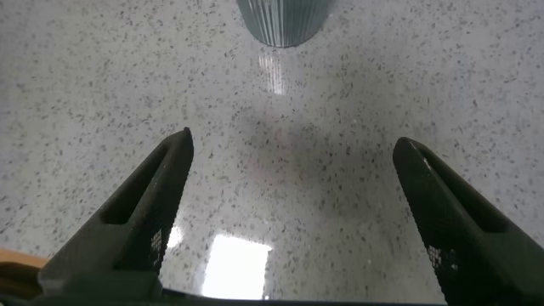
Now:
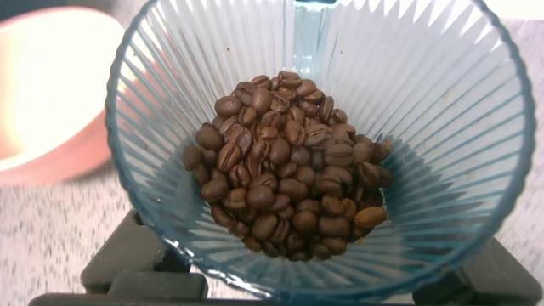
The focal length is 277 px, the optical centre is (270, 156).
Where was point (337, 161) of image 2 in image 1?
out of view
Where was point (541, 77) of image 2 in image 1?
out of view
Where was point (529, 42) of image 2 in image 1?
out of view
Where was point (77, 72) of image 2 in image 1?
out of view
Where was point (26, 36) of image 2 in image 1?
out of view
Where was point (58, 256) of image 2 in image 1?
[94, 15]
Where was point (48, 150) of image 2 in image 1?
out of view
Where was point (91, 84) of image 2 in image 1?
out of view
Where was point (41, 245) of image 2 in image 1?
[77, 8]
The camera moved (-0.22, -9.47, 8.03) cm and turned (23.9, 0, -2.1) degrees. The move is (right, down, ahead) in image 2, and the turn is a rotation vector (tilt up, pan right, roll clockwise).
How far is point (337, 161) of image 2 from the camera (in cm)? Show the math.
Match in image 1: out of view, so can't triangulate
Estimated depth ~ 12.3 cm
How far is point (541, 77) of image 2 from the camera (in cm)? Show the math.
Match in image 1: out of view, so can't triangulate
Estimated depth ~ 25.7 cm
